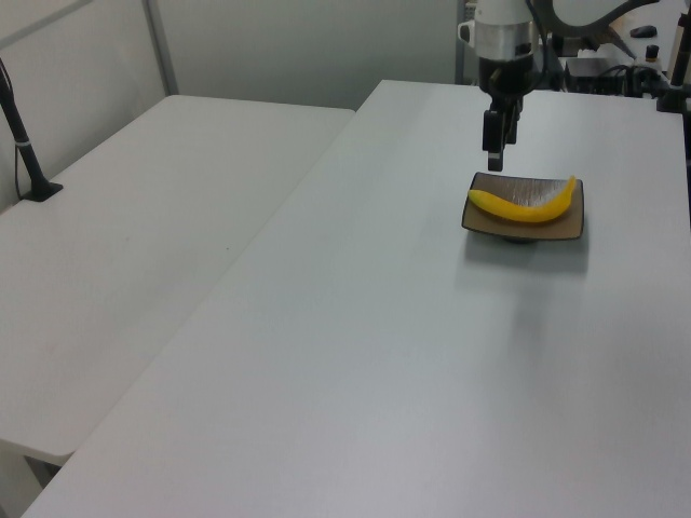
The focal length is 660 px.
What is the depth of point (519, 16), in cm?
87.0
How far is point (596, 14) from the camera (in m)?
0.764
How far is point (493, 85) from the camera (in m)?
0.939
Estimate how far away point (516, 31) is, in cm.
88.0
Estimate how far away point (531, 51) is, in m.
0.907
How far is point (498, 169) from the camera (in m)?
0.995
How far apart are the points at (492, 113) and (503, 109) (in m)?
0.027
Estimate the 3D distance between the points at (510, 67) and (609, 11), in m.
0.172
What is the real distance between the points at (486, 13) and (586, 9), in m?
0.158
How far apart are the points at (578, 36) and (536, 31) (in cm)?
10.9
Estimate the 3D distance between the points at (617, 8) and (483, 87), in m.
0.230
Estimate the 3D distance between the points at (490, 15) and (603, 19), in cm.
15.9
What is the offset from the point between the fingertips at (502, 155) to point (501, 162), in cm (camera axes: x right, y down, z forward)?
-1.3, 1.7, -4.8
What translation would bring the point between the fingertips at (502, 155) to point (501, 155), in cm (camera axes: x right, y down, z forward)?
-1.5, 0.9, -5.5
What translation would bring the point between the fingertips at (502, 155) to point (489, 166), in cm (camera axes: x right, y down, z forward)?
-3.0, 2.3, -4.3
